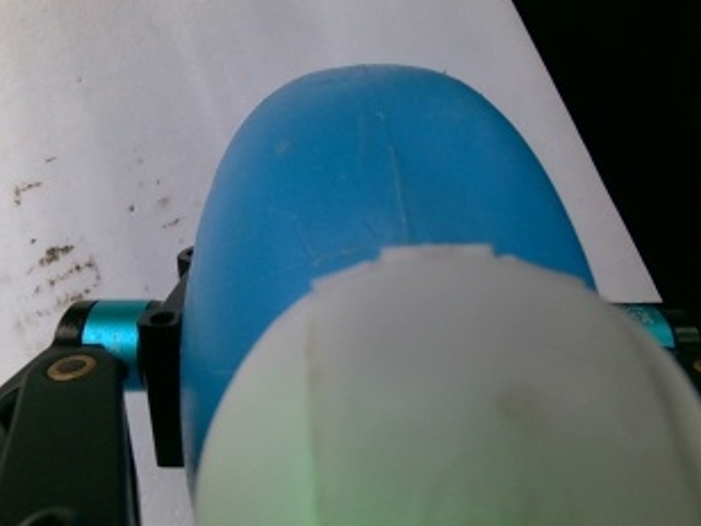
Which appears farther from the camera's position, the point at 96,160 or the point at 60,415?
the point at 96,160

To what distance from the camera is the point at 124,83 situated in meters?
0.222

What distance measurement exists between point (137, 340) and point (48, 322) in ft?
0.493

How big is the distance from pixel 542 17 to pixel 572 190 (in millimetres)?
105

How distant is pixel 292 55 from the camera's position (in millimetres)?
227

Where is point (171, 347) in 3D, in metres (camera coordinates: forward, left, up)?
(0.094, 0.035, -0.016)

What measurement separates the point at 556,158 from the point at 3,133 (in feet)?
0.835

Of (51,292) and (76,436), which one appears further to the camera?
(51,292)

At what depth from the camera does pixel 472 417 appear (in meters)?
0.062

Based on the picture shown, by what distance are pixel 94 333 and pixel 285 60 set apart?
0.564ft

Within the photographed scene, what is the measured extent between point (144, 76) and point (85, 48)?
32mm

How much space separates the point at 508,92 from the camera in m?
0.231

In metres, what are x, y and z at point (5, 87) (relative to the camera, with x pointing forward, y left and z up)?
(0.220, 0.161, 0.082)

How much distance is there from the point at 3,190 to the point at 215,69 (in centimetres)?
11.2

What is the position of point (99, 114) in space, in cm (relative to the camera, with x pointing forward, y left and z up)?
(22.1, 11.6, 6.8)

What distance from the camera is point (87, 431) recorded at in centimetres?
6.8

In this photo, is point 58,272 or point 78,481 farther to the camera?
point 58,272

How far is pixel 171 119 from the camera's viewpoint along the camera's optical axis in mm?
222

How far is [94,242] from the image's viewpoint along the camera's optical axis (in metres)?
0.216

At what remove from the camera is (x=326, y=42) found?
22.9 centimetres

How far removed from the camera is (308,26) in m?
0.229
